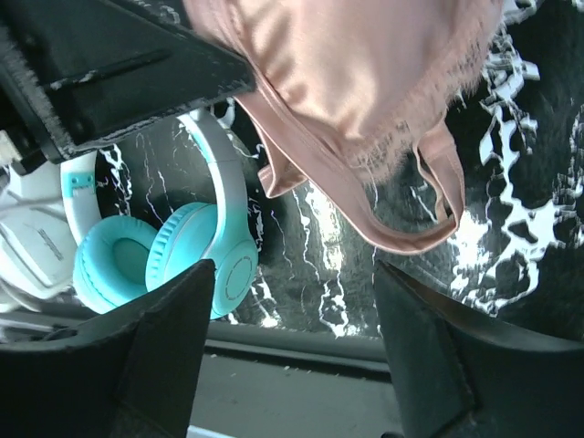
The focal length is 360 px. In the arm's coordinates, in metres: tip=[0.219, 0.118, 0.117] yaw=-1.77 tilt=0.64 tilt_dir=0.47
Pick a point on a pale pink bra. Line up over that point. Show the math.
Pale pink bra: at (359, 78)
Going straight down, the gripper lands at: (360, 196)
Offset right in the picture ≈ 0.016 m
Offset up in the picture ≈ 0.075 m
Picture right, in the arm's axes = (cos(yaw), sin(yaw)) = (cos(-1.77), sin(-1.77)) = (-0.198, -0.980)
Picture up, in the arm's axes = (-sin(yaw), cos(yaw)) = (0.980, -0.198)
Move = offset right × picture right + offset up × picture up = 0.016 × (-0.198, -0.980) + 0.075 × (0.980, -0.198) = (0.070, -0.031) m
New position = tip + move = (0.219, 0.118) + (0.070, -0.031) = (0.289, 0.087) m
Distance to move = √(0.070² + (-0.031)²) = 0.077 m
Lined up to begin with (within 0.02 m)? 0.077 ≥ 0.02, so no
